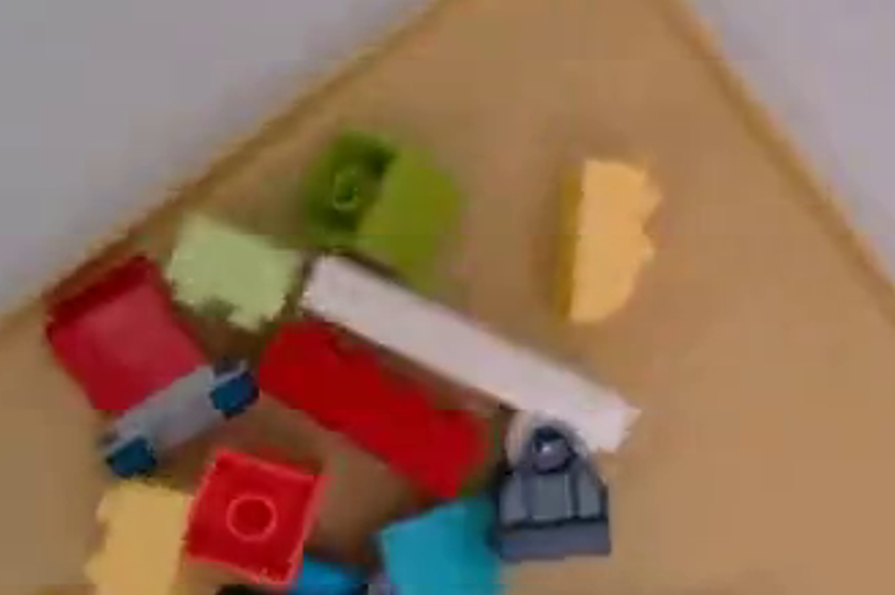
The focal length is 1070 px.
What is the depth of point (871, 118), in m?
0.365
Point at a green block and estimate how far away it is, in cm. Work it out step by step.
Position in the image: (380, 206)
Opposite edges: (310, 176), (450, 230)
Size in the image = √((450 - 310)² + (230 - 176)²) = 150 px
Physical size ≈ 4.4 cm
Distance from the camera = focal length × physical size / size in the image = 1070 × 4.4 / 150 = 31.4 cm
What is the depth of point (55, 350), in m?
0.290
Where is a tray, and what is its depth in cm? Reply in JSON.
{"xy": [822, 498], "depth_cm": 35.3}
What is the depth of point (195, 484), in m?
0.317
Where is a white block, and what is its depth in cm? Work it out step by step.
Position in the image: (429, 334)
Opposite edges: (309, 276), (626, 431)
Size in the image = √((626 - 309)² + (431 - 276)²) = 353 px
Physical size ≈ 9.8 cm
Distance from the camera = focal length × physical size / size in the image = 1070 × 9.8 / 353 = 29.7 cm
